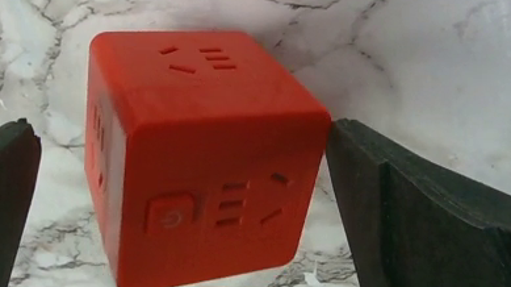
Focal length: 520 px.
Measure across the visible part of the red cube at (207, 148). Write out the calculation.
Actual size ≈ 7.9 cm
Endpoints: (206, 30), (210, 279)
Size in the image = √((210 - 206)² + (279 - 30)²) = 249 px
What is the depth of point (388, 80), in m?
0.179
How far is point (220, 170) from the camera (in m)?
0.134
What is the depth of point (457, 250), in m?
0.076
